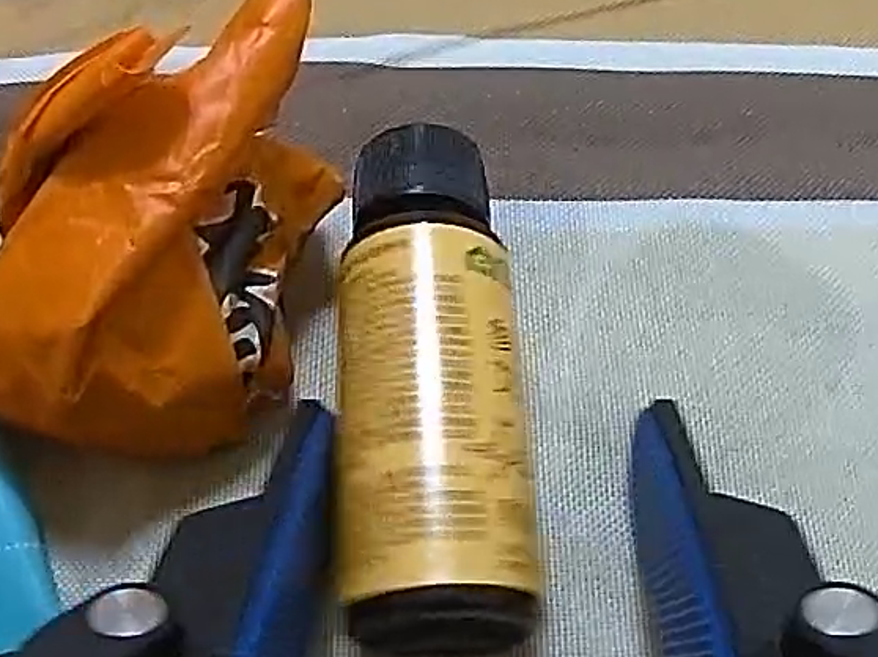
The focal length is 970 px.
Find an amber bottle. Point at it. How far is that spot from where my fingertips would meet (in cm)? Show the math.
Where the fingertips would meet: at (498, 457), depth ≈ 12.9 cm
Amber bottle: at (433, 420), depth ≈ 10.7 cm
Ahead = object depth - fingertip depth = 10.7 - 12.9 = -2.2 cm
Right of the fingertips ≈ -0.7 cm
Down from the fingertips ≈ -1.1 cm
Straight-line distance = √(ahead² + right² + down²) = √((-2.2)² + (-0.7)² + (-1.1)²) = 2.6 cm
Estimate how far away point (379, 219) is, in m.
0.130
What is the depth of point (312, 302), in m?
0.143
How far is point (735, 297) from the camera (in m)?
0.144
